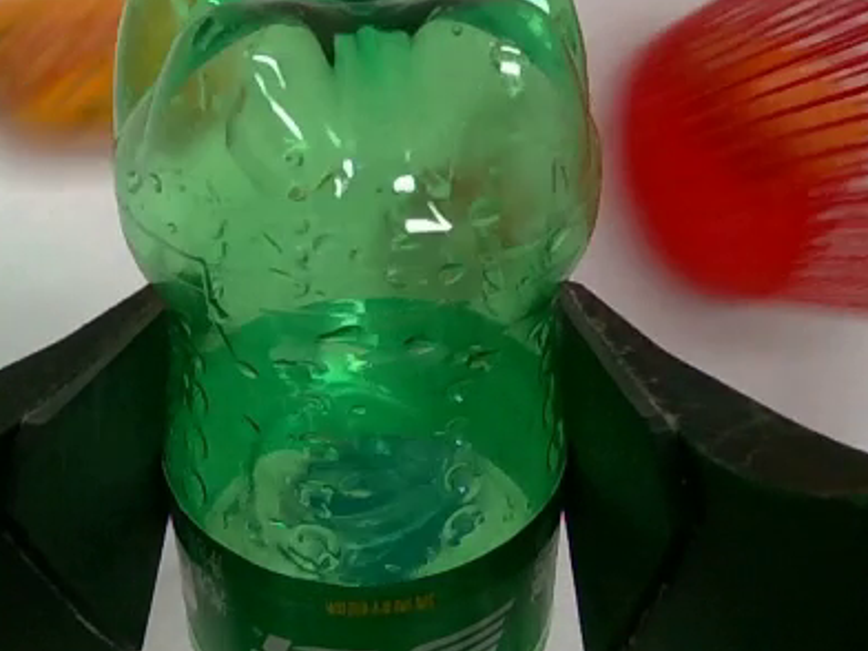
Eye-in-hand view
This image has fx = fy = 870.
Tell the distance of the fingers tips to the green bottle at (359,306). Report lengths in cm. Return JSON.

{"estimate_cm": 4.2}

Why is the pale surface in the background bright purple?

It is not purple; it is whitish.

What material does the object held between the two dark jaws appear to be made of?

It appears to be made of transparent plastic.

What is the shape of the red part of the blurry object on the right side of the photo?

Its left edge is rounded, curving like a bowl.

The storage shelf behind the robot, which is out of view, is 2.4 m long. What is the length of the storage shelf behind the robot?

2.4 m

